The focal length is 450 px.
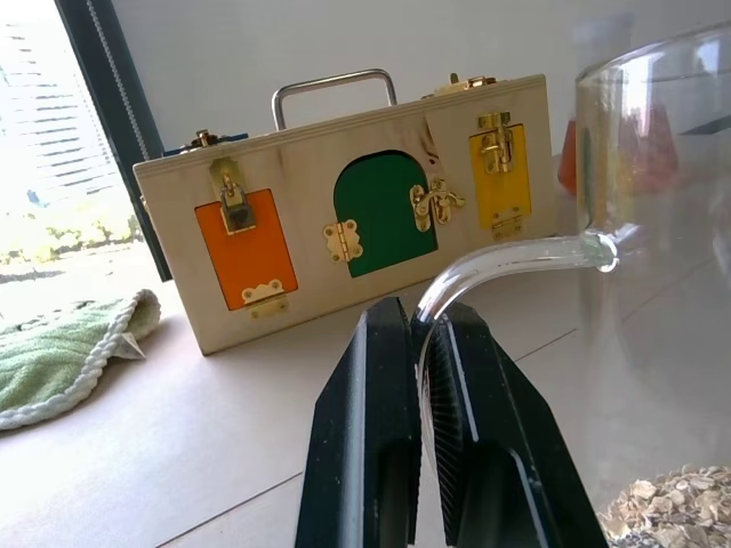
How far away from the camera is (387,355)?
71 millimetres

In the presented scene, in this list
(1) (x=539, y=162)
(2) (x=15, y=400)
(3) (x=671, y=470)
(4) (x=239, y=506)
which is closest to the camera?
(3) (x=671, y=470)

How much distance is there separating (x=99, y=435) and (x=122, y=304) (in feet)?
0.410

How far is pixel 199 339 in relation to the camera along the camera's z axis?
0.296 metres

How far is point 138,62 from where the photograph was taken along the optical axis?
56.6cm

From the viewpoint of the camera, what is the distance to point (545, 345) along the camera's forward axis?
22.6cm

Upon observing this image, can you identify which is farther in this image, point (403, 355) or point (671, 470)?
point (671, 470)

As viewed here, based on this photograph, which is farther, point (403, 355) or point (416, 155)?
point (416, 155)

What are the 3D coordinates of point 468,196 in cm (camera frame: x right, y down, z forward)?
(7.4, -5.8, 32.8)

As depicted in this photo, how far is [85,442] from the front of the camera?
236 mm

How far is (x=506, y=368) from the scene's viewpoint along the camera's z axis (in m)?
0.071

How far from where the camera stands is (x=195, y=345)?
31.8cm

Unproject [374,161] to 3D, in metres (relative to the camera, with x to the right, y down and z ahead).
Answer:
(0.005, -0.076, 0.298)

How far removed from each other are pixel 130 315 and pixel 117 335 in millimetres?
21

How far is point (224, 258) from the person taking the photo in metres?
0.287

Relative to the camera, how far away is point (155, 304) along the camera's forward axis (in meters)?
0.369

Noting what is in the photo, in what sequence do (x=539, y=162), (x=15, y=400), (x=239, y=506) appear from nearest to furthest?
(x=239, y=506), (x=15, y=400), (x=539, y=162)

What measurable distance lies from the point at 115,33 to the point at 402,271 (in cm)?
50.2

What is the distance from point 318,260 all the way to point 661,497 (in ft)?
0.740

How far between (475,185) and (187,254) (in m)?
0.203

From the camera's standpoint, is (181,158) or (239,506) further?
(181,158)

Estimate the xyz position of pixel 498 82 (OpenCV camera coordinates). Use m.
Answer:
(0.092, -0.134, 0.311)

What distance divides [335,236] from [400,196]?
0.173 feet
